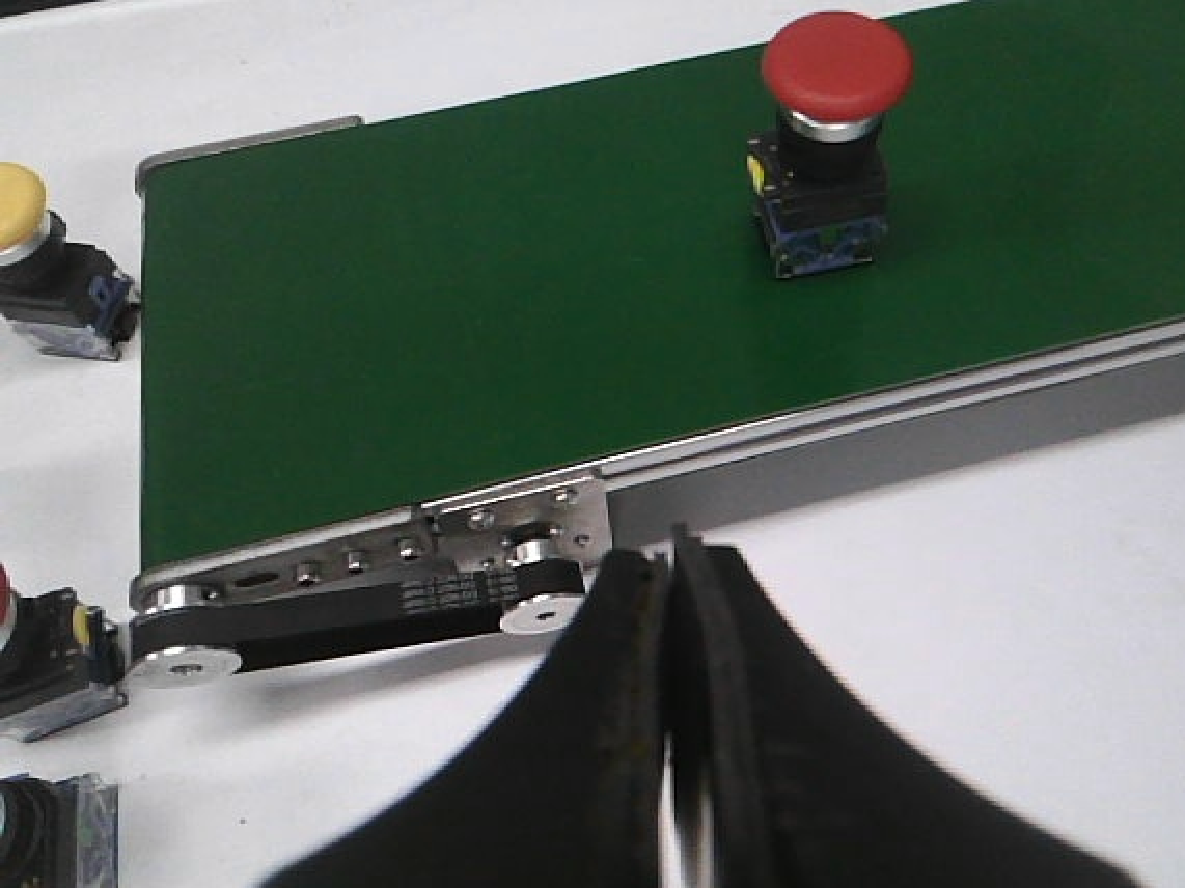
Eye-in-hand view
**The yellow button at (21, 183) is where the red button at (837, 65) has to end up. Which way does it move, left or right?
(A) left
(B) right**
A

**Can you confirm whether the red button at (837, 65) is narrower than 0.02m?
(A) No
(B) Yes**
A

